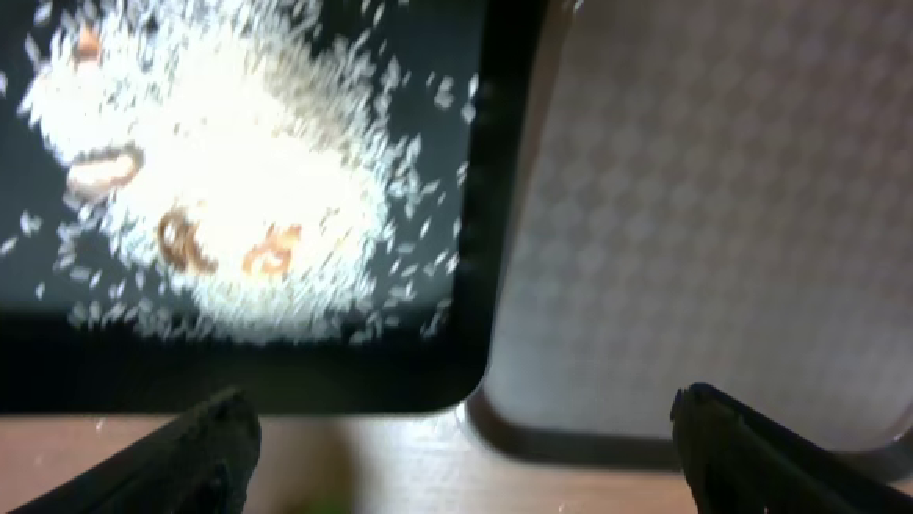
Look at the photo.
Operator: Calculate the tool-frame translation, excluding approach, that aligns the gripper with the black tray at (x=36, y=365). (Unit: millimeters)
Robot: 162 millimeters left; 57 millimeters down.
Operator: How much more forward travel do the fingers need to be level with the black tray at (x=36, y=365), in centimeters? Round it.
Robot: 8 centimeters.
